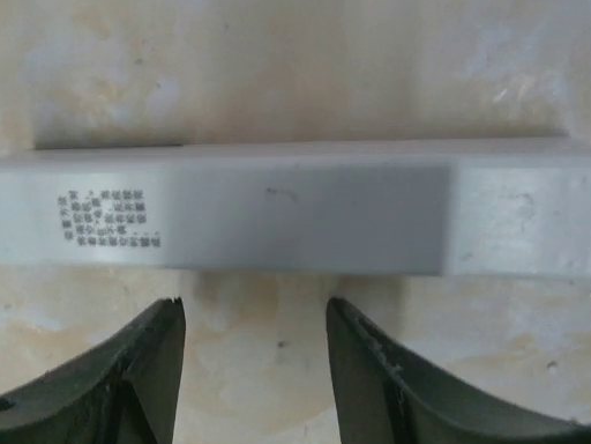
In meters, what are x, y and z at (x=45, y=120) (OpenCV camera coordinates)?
(-0.075, -0.030, 0.146)

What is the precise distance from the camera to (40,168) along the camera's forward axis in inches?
4.89

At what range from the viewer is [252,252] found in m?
0.12

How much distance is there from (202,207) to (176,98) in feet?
0.12

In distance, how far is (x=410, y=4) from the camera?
0.404ft

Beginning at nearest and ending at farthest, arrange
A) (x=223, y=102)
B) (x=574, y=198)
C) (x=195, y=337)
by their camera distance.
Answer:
(x=574, y=198)
(x=223, y=102)
(x=195, y=337)

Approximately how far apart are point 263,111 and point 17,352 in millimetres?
128

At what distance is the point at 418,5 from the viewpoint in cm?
12.3

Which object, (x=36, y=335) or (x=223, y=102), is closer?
(x=223, y=102)

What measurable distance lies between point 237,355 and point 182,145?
70 millimetres

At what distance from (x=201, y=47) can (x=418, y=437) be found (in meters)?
0.11

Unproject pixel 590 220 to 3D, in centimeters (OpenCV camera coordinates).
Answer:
(6.6, 0.0, 11.5)

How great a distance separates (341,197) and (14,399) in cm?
7.6

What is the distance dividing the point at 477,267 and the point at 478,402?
48 millimetres

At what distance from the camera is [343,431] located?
0.410ft

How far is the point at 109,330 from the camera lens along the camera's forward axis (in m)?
0.17

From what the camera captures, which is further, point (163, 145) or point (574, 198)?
point (163, 145)

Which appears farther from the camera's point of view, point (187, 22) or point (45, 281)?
point (45, 281)

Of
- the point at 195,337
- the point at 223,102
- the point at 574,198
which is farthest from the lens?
the point at 195,337

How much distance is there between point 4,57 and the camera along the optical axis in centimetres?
14.2

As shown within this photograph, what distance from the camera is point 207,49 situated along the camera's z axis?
133mm

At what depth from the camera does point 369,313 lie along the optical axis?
0.15 meters

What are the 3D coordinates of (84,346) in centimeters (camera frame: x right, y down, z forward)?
(-7.4, 4.4, 17.0)
